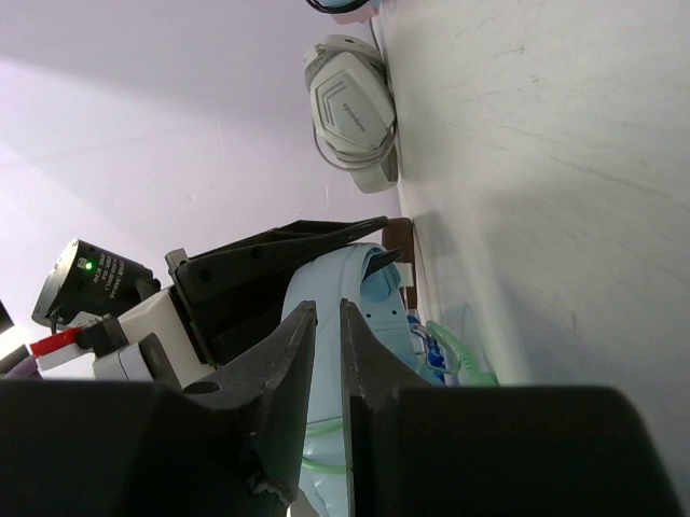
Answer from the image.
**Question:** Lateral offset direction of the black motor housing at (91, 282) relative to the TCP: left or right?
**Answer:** left

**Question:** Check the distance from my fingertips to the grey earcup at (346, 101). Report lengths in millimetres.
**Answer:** 376 millimetres

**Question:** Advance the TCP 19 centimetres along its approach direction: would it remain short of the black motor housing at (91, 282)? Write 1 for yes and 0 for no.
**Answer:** 0

